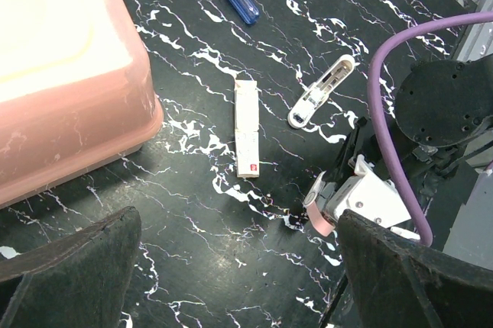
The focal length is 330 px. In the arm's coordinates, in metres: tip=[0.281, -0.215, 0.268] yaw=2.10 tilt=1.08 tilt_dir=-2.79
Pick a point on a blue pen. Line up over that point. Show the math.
Blue pen: pixel (245, 2)
Spot straight below the gripper: (172, 225)
Error right in the image ≈ 0.081 m
Error up in the image ≈ 0.295 m
Image right, in the arm's axes = (cos(yaw), sin(yaw)) = (cos(2.10), sin(2.10)) = (-0.505, 0.863)
Image up, in the arm's axes = (-sin(yaw), cos(yaw)) = (-0.863, -0.505)
Move = error right × image right + error up × image up = 0.081 × (-0.505, 0.863) + 0.295 × (-0.863, -0.505) = (-0.295, -0.079) m
Target = tip + move = (0.281, -0.215) + (-0.295, -0.079) = (-0.014, -0.294) m
Length of the move = √((-0.295)² + (-0.079)²) = 0.305 m
Lined up to begin with (within 0.02 m)? 0.305 ≥ 0.02, so no
